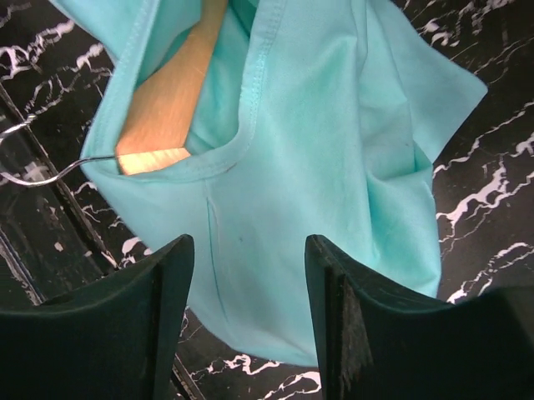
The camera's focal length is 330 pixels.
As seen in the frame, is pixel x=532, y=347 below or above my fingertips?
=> Below
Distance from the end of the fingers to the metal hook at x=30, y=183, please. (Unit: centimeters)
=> Around 25.8cm
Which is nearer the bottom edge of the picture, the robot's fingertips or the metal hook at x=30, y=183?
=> The robot's fingertips
